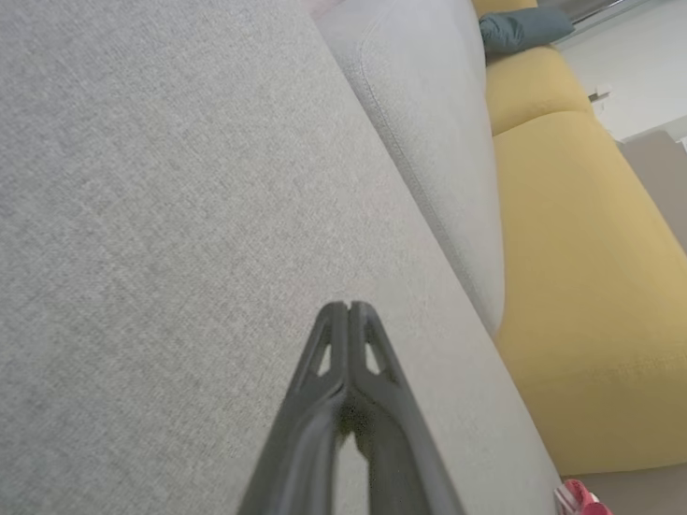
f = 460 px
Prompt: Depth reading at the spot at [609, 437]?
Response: 784 mm

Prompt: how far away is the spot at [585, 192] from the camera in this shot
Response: 1109 mm

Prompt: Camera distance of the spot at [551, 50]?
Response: 2169 mm

